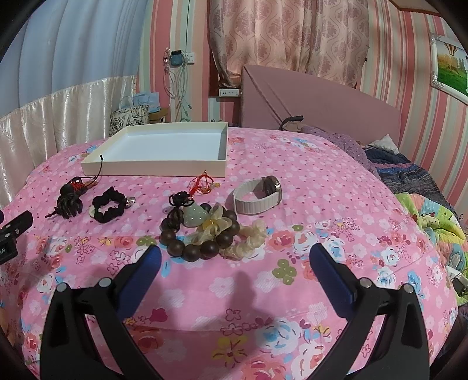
If a robot misplaced the black scrunchie onto the white-strap watch's location, which direction in the image fixes it, right or left?
Answer: left
Which side of the black scrunchie would I tap, right or left as seen in the image, to move it farther from the white-strap watch?
Answer: right
